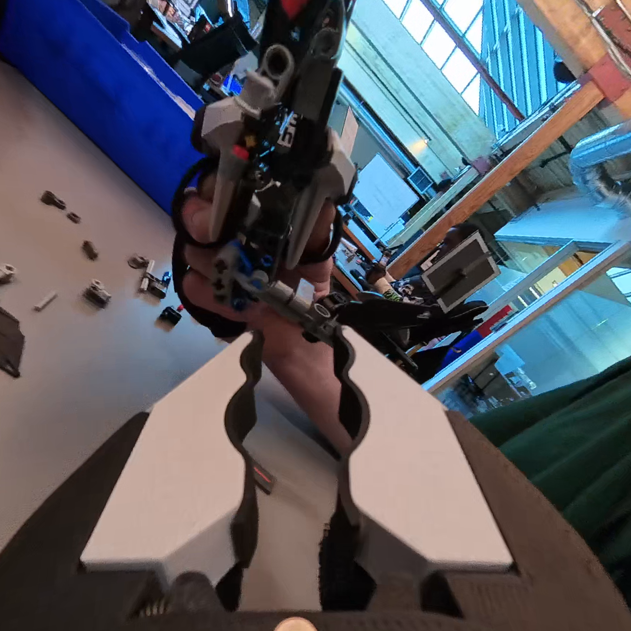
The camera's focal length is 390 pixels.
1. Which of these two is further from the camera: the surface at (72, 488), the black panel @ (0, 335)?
the black panel @ (0, 335)
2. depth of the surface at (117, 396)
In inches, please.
8.9 in
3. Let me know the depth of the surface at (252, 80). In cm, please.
13.6 cm
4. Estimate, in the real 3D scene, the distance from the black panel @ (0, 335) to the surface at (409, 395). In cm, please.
21.0 cm
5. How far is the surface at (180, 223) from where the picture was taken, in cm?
22.1 cm
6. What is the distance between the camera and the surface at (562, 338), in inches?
178.7 in
